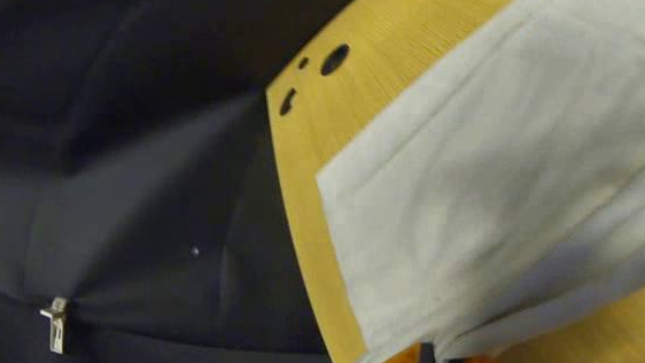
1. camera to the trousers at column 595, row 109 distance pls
15.1 centimeters
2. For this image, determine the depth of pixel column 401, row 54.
34.9 centimeters
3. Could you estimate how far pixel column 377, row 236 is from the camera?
26.0 centimeters
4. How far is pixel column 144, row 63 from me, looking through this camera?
47.9 centimeters
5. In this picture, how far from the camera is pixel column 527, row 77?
19.6 centimeters
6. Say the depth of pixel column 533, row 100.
18.8 centimeters
